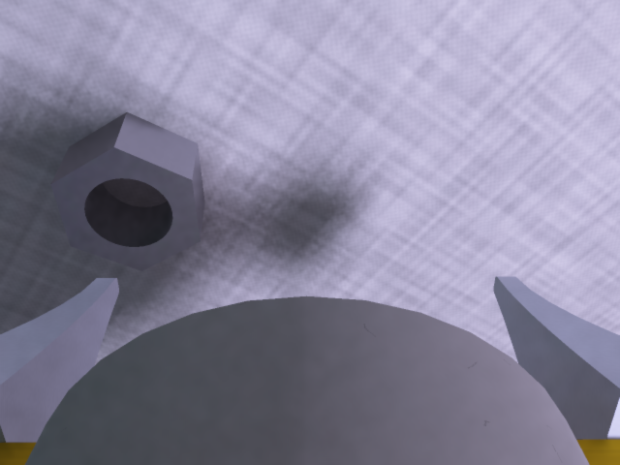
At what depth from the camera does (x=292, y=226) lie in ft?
0.67

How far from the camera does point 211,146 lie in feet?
0.60

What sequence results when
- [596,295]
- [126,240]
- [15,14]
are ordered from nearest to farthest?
[15,14], [126,240], [596,295]

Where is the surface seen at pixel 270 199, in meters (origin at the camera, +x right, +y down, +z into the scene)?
(-0.013, -0.011, 0.196)

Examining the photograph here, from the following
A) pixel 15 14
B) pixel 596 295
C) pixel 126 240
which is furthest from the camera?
pixel 596 295

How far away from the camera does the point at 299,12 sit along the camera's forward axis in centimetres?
15.9

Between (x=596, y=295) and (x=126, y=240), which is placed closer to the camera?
(x=126, y=240)

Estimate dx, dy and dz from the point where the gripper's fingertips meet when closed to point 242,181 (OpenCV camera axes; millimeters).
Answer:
(-21, -28, 51)

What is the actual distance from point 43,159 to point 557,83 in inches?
6.18

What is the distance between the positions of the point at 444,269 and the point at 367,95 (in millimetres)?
79

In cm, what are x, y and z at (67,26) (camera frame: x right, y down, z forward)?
(-6.4, -5.4, 15.7)

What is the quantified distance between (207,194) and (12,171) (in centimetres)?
6.0

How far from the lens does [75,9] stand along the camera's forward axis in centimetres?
15.4

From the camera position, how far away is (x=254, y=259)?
212 millimetres

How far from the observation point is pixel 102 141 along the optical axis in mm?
166

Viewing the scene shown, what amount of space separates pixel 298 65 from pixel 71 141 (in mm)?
72

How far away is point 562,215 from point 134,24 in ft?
0.50

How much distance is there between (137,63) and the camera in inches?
6.47

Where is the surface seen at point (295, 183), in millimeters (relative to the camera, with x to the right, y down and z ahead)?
(-5, -16, 193)

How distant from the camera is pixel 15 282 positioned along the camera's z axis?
8.31 inches

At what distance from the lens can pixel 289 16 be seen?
15.9 centimetres

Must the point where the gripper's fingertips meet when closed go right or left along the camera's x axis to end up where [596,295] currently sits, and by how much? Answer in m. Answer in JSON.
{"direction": "right", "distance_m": 0.115}

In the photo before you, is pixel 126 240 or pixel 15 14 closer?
pixel 15 14

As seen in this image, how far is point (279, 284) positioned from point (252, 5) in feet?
0.33

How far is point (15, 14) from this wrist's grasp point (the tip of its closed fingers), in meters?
0.10
